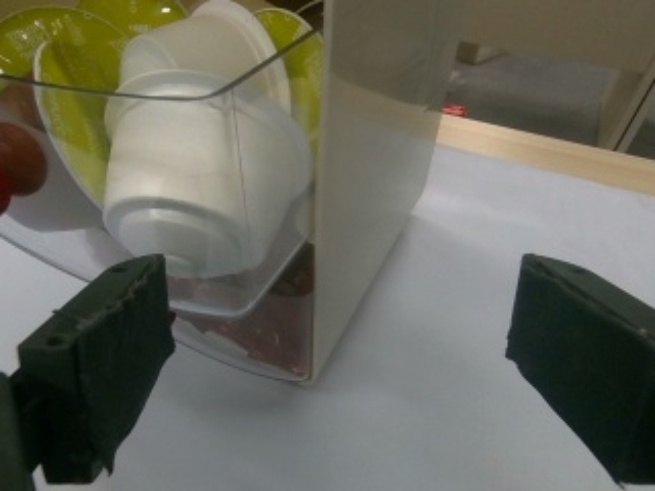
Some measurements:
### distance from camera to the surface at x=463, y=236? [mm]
290 millimeters.

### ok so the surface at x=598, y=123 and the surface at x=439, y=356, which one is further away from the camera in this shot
The surface at x=598, y=123.

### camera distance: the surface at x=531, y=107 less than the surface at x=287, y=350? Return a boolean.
False

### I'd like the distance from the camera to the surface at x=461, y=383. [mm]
216 millimeters.

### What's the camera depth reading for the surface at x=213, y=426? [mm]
195 millimeters.

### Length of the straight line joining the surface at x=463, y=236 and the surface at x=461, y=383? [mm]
105 millimeters.

